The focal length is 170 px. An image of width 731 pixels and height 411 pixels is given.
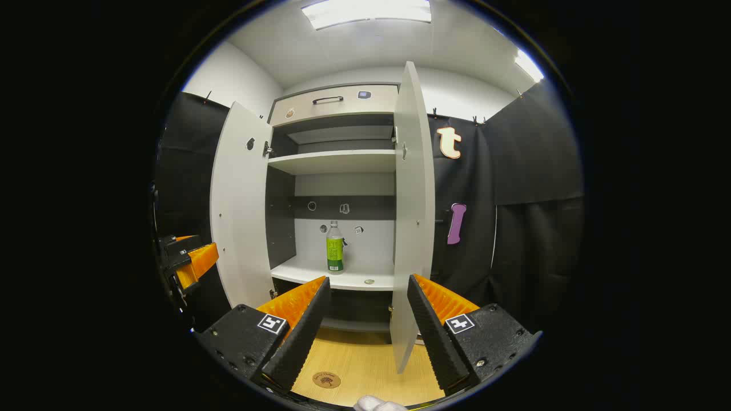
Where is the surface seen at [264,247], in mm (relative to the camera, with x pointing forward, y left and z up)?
(520, 355, -112)

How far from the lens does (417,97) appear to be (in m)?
0.201

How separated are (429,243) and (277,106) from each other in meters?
0.734

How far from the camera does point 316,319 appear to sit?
0.324ft

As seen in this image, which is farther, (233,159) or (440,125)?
(440,125)

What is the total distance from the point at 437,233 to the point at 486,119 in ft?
4.087

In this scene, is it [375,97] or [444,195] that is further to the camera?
[444,195]

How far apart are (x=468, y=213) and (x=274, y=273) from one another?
3.750 feet

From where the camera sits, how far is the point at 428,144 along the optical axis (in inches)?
8.12

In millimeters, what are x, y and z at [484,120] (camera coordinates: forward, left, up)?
(898, -998, 941)

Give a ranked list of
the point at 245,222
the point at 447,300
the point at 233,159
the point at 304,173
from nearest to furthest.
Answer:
the point at 447,300 < the point at 233,159 < the point at 245,222 < the point at 304,173

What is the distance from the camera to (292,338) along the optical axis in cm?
6.0

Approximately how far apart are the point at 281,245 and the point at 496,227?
1346mm

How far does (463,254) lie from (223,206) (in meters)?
1.275

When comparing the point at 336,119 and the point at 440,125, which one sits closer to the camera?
the point at 336,119

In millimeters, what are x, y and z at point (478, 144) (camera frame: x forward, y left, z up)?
(964, -863, 652)

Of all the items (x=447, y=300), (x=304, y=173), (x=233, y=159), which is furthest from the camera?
(x=304, y=173)

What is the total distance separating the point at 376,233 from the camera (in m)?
0.715

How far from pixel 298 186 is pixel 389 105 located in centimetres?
53.6

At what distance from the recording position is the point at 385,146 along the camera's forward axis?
0.692 metres

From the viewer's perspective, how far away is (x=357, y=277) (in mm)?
546

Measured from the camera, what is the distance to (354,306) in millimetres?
607

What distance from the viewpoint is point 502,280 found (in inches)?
32.72
